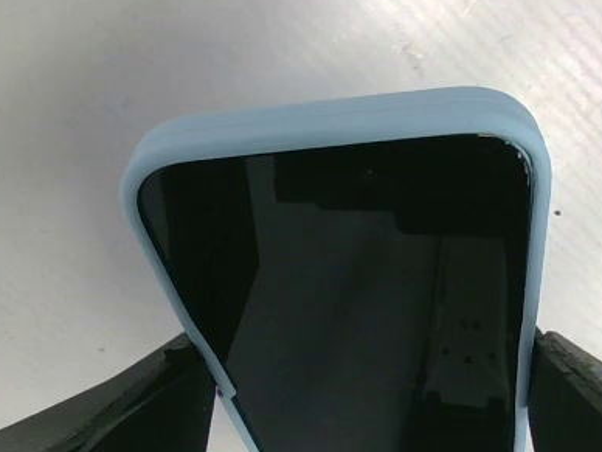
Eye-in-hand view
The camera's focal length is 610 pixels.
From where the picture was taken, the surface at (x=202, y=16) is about 17.7cm away.
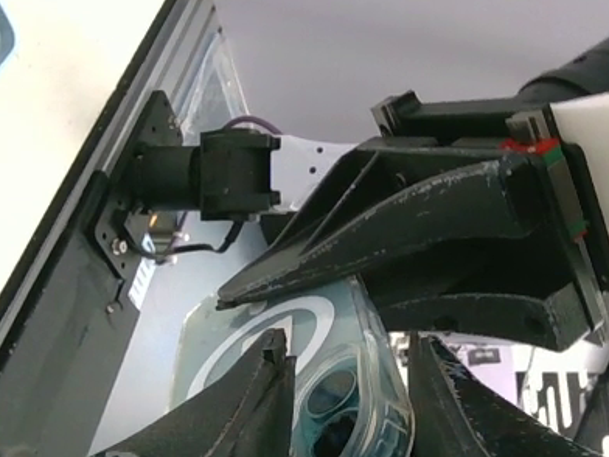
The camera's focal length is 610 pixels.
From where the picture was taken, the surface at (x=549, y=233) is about 17.7cm away.
